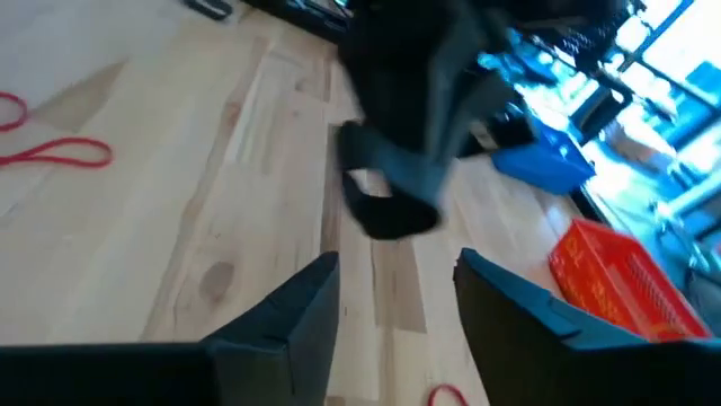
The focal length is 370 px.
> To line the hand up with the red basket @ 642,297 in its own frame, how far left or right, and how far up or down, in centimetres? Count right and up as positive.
+29.1, -18.1
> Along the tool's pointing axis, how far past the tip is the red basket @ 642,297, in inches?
9.6
